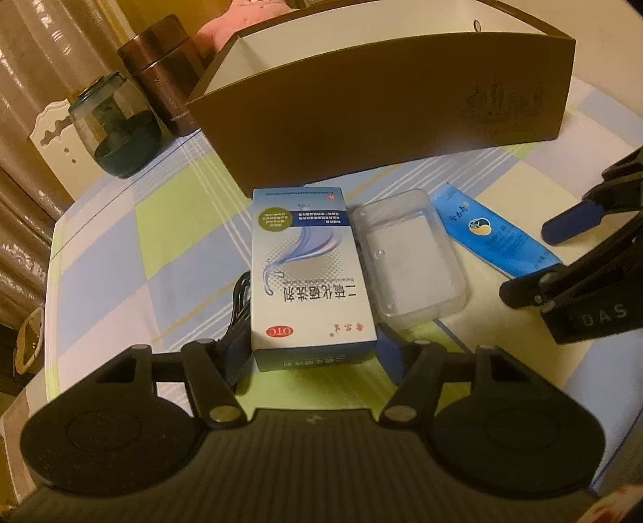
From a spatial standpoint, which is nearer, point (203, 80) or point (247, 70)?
point (203, 80)

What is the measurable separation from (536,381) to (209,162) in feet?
1.26

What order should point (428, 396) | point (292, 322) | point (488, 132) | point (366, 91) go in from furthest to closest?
point (488, 132), point (366, 91), point (292, 322), point (428, 396)

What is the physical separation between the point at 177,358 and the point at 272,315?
0.206ft

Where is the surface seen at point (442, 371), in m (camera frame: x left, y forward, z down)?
(-0.039, 0.081, 0.036)

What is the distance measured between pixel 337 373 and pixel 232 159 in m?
0.19

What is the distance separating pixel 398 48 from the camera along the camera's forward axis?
0.542ft

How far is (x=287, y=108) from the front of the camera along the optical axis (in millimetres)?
208

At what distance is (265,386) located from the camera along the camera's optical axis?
0.18 metres

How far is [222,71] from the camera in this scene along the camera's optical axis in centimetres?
27.5

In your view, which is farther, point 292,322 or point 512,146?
point 512,146

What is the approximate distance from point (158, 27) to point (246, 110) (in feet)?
0.98

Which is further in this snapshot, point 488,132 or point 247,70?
point 247,70

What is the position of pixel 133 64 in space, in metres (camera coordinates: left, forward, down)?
(0.265, 0.315, -0.281)

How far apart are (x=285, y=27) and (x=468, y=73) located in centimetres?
28.5

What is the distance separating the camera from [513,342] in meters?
0.15

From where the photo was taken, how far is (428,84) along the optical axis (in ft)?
0.62

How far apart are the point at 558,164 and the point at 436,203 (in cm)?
14.6

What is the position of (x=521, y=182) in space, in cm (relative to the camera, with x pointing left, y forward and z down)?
(-18.3, 21.0, -6.4)

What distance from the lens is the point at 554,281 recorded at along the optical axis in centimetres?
10.8

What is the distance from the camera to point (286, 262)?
16.6 centimetres

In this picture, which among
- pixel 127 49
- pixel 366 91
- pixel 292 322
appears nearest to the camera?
pixel 292 322

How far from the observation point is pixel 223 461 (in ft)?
0.15
